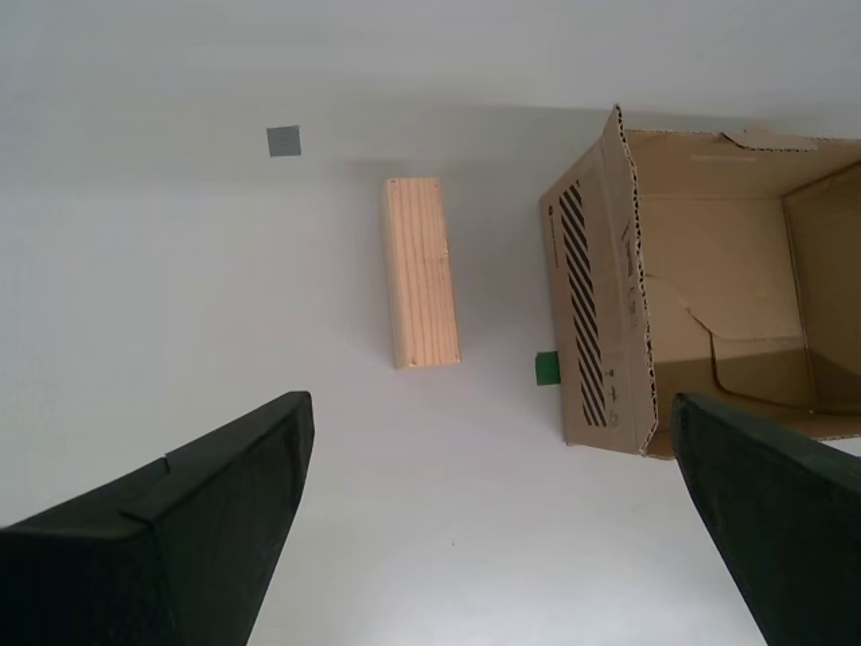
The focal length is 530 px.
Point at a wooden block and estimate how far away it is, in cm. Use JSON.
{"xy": [413, 221], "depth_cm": 34.6}
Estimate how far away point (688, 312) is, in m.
0.436
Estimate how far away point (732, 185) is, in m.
0.430
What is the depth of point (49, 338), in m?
0.353
